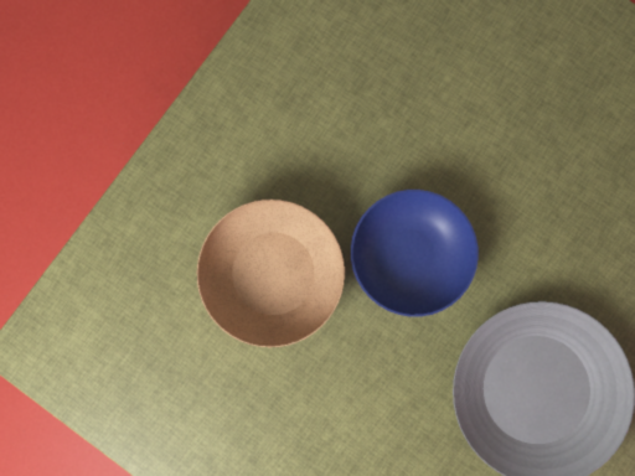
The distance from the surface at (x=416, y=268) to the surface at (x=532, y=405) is 0.252 meters.
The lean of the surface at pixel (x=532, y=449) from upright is 63 deg.
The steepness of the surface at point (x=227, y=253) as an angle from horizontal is 35 deg.
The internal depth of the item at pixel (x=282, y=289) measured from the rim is 0.055 meters.
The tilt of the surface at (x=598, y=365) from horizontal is 29 deg.
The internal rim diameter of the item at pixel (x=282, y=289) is 0.195 meters.
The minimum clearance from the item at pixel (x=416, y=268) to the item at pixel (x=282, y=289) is 0.013 meters.
